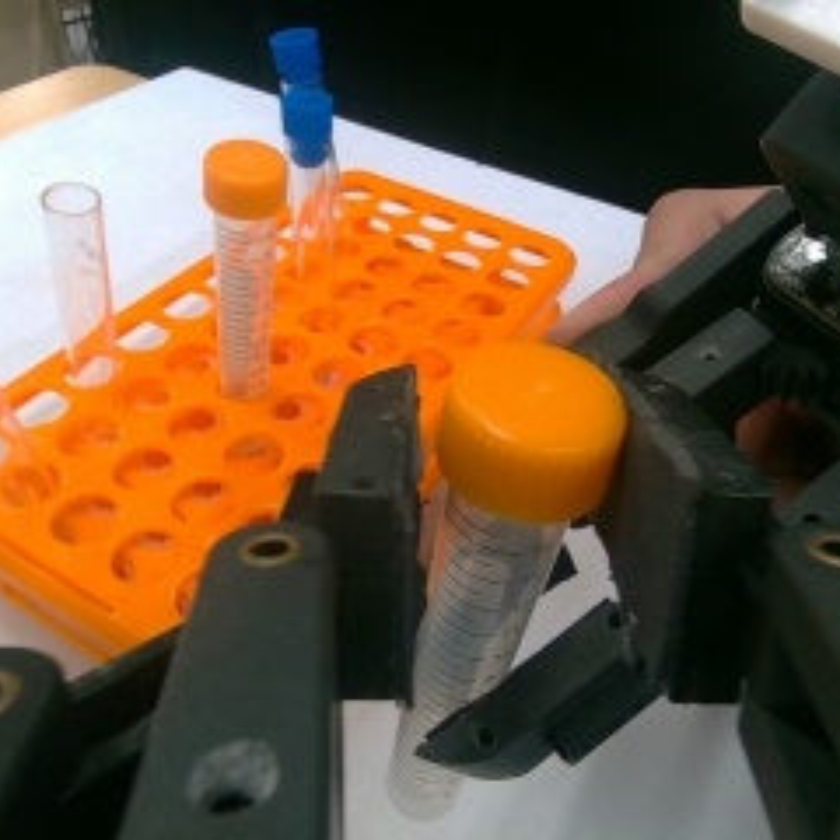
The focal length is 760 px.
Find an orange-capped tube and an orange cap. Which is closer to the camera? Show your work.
Orange-capped tube: pixel (243, 162), depth ≈ 18.9 cm
Orange cap: pixel (530, 435), depth ≈ 8.7 cm
Comparison: 8.7 < 18.9
Closer: orange cap
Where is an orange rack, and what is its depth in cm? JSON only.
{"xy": [176, 460], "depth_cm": 22.5}
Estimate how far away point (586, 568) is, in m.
0.268
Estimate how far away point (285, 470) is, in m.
0.226
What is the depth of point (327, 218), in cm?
26.8
